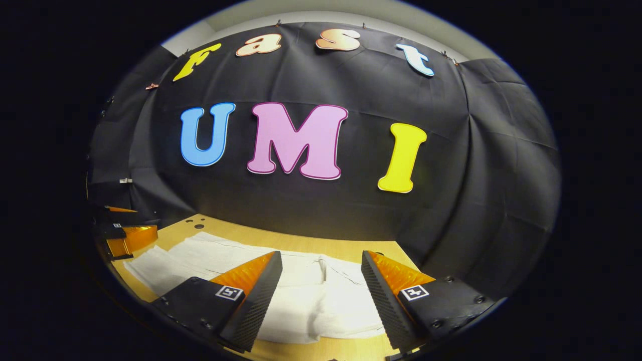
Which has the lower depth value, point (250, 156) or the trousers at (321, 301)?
The trousers at (321, 301).
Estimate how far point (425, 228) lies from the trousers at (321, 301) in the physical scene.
64.5 cm.
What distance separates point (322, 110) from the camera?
49.3 cm.
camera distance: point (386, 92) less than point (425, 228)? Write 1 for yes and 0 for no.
1
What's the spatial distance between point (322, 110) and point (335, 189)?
32.9 cm.
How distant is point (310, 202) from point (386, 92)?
56.8 cm.
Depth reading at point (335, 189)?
60.5 cm.
